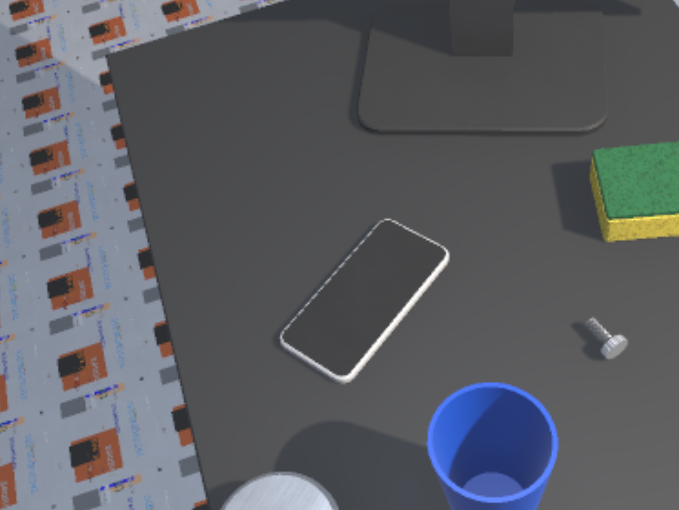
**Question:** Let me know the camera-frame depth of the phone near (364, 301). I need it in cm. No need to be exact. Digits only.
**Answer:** 74

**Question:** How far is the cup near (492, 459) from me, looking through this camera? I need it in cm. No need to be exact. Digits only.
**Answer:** 64

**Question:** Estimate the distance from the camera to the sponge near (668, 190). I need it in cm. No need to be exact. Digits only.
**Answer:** 73

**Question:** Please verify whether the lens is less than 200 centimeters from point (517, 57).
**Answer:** Yes

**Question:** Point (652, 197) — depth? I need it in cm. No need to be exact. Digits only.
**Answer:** 73

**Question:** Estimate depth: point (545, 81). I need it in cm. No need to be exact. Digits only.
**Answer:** 85

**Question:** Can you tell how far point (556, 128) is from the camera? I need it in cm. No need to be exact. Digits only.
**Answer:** 81

